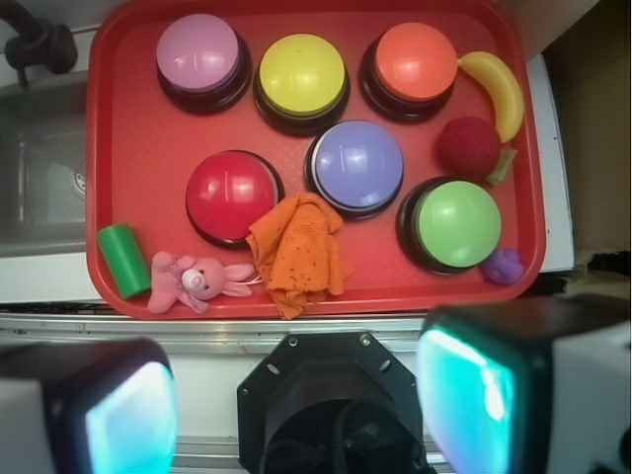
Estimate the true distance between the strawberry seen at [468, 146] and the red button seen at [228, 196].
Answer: 7.9 inches
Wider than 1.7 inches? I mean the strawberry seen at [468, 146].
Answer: Yes
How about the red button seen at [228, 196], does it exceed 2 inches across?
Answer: Yes
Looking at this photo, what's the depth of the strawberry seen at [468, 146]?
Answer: 10.2 inches
